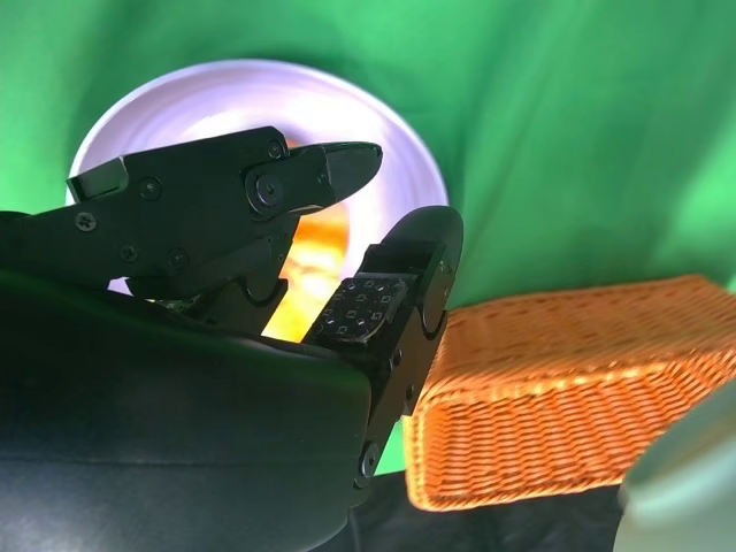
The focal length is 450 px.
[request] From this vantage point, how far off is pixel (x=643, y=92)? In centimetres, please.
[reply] 24.0 centimetres
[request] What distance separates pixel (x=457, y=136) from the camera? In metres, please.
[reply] 0.239 metres
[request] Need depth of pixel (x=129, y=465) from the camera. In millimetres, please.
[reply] 66 millimetres
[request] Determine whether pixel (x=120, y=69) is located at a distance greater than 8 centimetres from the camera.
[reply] yes
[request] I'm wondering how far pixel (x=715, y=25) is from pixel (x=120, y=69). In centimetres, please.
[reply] 28.8 centimetres
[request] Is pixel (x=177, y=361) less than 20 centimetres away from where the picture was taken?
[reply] yes
